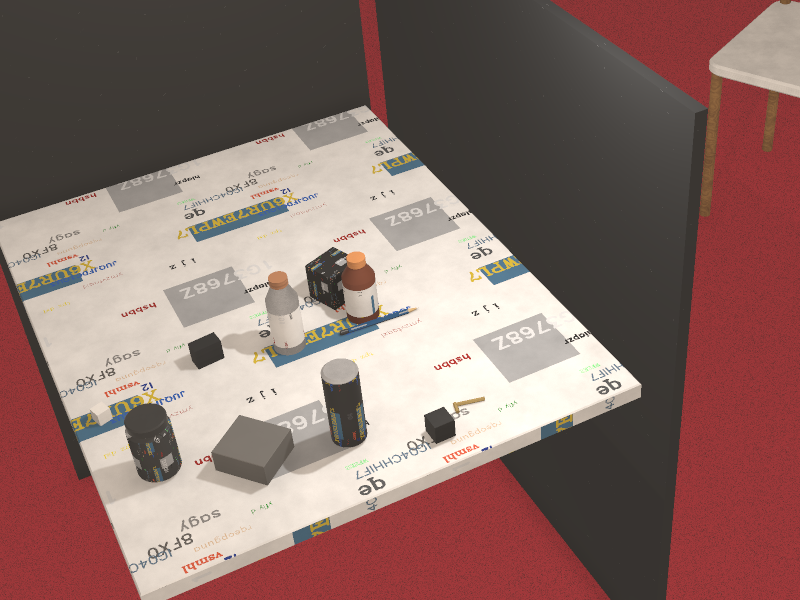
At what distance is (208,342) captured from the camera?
6.306 ft

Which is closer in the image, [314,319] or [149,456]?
[149,456]

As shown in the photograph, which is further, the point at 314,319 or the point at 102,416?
the point at 314,319

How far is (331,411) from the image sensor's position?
172.6 cm

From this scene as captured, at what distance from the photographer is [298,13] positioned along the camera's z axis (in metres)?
2.347

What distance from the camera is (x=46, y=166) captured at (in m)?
2.288

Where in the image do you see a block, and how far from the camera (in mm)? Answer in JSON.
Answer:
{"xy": [206, 350], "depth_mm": 1918}

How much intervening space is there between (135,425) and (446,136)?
923 millimetres

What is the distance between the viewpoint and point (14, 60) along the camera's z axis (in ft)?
7.054

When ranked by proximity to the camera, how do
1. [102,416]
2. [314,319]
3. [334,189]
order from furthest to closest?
[334,189], [314,319], [102,416]

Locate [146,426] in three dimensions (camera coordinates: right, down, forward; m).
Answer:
(-0.350, 0.175, 1.688)

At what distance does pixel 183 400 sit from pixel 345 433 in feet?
0.949

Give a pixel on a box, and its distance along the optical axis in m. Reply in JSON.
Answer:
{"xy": [253, 449], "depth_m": 1.728}

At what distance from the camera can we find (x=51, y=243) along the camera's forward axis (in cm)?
223.6

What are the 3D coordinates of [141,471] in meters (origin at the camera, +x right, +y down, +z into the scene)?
(-0.367, 0.243, 1.733)

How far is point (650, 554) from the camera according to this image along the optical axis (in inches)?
83.84

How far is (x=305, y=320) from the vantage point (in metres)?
2.003

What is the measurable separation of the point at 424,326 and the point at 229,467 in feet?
1.354

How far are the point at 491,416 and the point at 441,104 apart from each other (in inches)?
29.15
